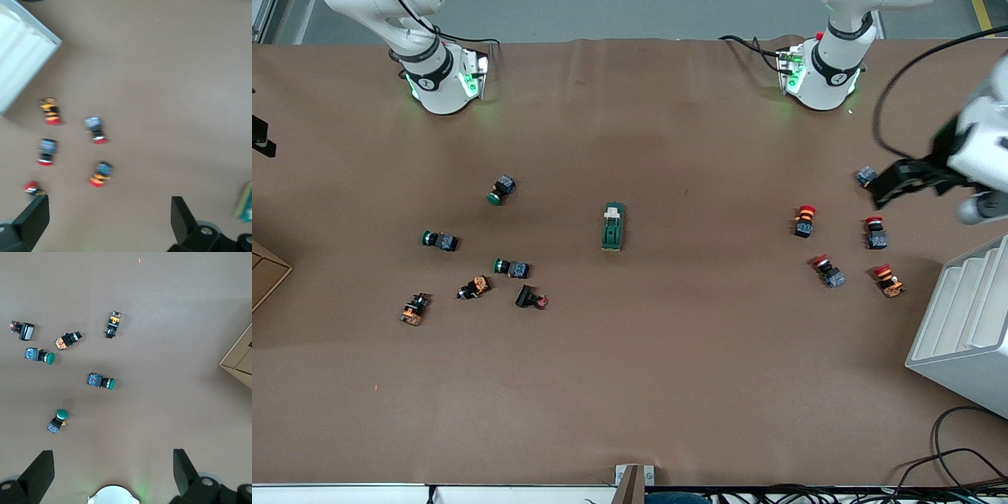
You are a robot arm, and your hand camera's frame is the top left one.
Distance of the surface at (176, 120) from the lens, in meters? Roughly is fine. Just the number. 0.62
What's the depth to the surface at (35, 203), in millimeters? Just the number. 135
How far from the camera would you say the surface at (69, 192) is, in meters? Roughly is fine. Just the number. 0.65
